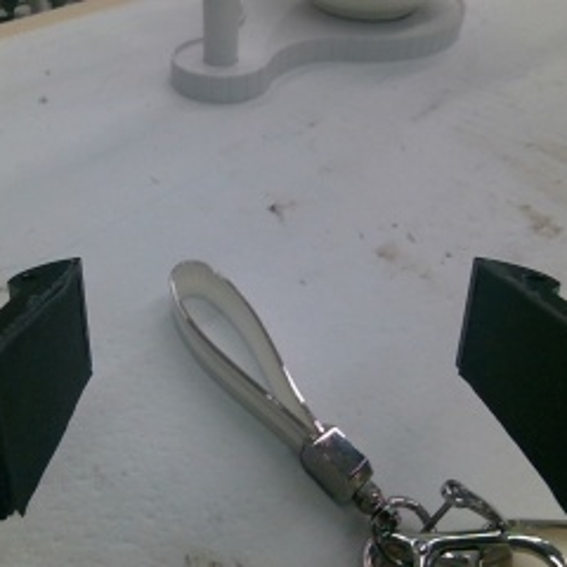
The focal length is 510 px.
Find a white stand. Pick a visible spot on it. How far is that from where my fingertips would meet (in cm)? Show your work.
Where the fingertips would meet: pixel (273, 317), depth ≈ 11.4 cm
White stand: pixel (227, 64), depth ≈ 29.1 cm
Ahead = object depth − fingertip depth = 29.1 − 11.4 = 17.7 cm
Right of the fingertips ≈ -1.0 cm
Down from the fingertips ≈ -13.2 cm
Total distance = √(ahead² + right² + down²) = √(17.7² + (-1.0)² + (-13.2)²) = 22.1 cm
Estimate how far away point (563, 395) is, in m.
0.08
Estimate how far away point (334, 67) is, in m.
0.32
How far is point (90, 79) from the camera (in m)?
0.30
